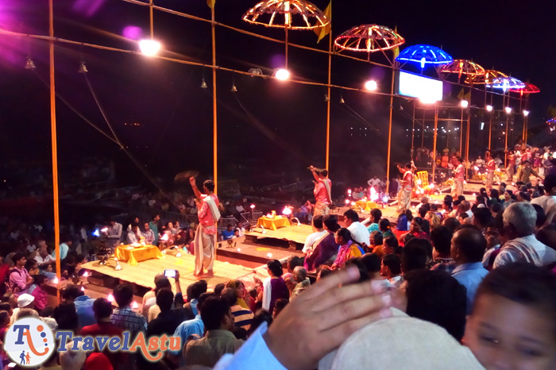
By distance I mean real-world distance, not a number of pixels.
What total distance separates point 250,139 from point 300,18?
28.2 m

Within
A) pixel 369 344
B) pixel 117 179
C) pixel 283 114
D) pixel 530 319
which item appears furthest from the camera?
pixel 283 114

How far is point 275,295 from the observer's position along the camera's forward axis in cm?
558

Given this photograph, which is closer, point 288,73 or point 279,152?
point 288,73

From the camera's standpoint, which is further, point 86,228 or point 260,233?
point 86,228

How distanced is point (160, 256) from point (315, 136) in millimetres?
34799

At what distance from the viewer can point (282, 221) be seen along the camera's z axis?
12.4 m

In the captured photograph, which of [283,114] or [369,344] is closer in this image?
[369,344]

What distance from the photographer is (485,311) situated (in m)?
1.33

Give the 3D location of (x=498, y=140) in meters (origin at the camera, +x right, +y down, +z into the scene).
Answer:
(15.99, -3.20, 31.14)

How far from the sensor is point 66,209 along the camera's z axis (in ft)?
73.4

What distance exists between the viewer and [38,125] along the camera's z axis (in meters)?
26.3

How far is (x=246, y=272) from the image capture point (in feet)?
29.9

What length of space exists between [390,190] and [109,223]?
1253 centimetres

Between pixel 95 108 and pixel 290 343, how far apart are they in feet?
97.4

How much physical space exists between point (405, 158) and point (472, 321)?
35.5 m

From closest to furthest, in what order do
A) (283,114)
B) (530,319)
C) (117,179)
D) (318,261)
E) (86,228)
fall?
(530,319) → (318,261) → (86,228) → (117,179) → (283,114)

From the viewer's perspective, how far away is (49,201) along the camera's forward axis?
2225 centimetres

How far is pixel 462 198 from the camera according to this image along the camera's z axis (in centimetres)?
1023

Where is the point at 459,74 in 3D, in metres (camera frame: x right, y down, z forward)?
(8.04, -4.91, 19.03)

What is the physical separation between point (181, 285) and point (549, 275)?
7.59 m

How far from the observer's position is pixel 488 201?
10109mm

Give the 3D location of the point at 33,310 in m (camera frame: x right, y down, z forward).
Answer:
(-2.70, 1.39, 4.75)
